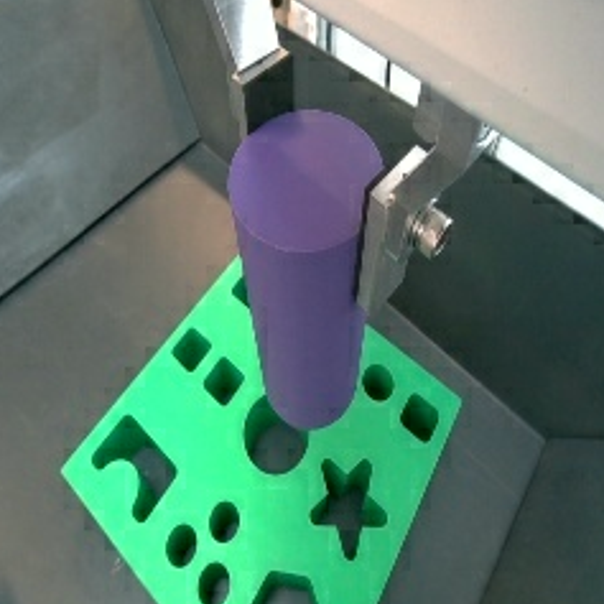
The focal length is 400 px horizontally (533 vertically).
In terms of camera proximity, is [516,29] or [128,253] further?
[128,253]

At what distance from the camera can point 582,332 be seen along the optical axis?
0.31 m

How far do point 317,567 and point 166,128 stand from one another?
17.44 inches

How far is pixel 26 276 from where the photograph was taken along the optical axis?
17.33 inches

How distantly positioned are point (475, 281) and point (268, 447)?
0.708 feet

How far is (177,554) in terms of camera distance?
11.65 inches

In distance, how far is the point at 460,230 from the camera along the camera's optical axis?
13.42 inches

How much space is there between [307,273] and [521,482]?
0.33 m

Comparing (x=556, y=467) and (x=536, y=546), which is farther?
(x=556, y=467)

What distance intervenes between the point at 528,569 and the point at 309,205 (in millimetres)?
303

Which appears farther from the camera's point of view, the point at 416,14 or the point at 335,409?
the point at 335,409

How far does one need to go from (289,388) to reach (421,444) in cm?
18.6

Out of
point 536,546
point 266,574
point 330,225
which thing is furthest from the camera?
point 536,546

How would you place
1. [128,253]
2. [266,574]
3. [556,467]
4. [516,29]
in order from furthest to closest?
[128,253], [556,467], [266,574], [516,29]

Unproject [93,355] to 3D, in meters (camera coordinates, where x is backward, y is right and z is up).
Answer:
(-0.403, -0.213, -0.041)

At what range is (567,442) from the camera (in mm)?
351

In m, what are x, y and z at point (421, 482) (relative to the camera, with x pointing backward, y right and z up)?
(-0.301, 0.091, -0.103)

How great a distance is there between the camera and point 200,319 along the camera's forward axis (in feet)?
1.19

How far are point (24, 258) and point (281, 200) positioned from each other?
43.9 cm

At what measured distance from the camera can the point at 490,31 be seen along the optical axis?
6.4cm

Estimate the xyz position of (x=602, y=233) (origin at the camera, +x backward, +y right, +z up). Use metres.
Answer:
(-0.275, 0.209, 0.036)

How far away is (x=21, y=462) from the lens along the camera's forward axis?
0.35 metres

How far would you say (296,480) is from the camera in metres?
0.30
